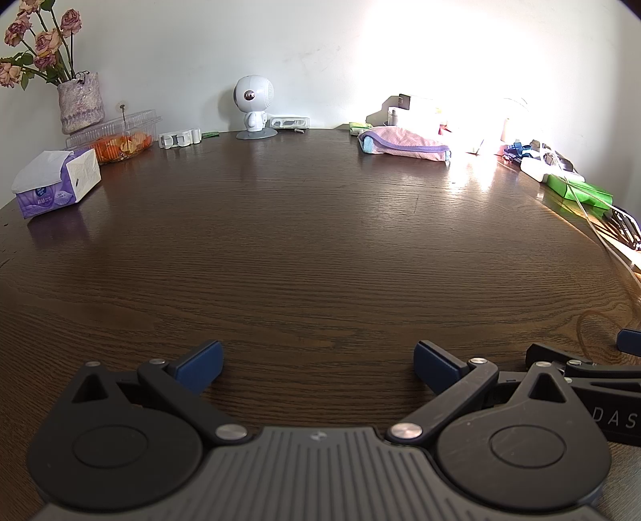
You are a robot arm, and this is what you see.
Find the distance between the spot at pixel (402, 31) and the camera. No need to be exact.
46cm
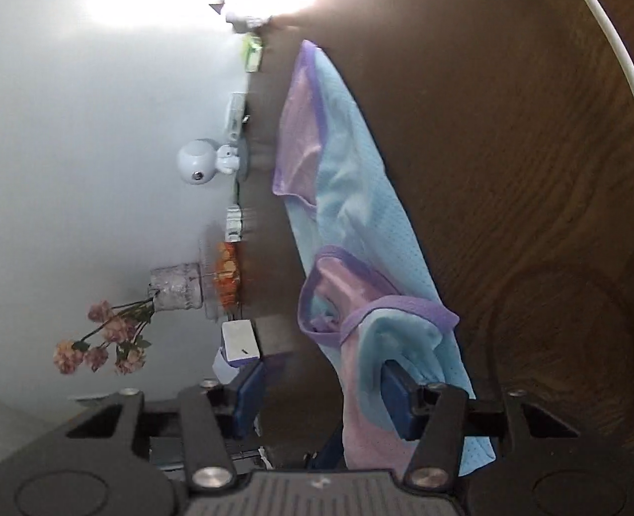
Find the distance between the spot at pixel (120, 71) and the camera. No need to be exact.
49cm
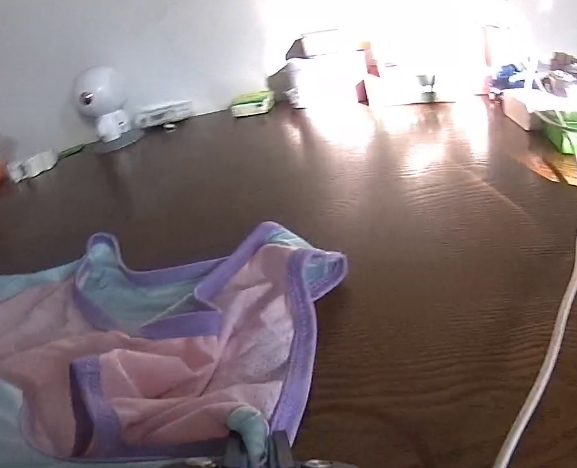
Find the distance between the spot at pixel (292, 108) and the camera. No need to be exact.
60cm
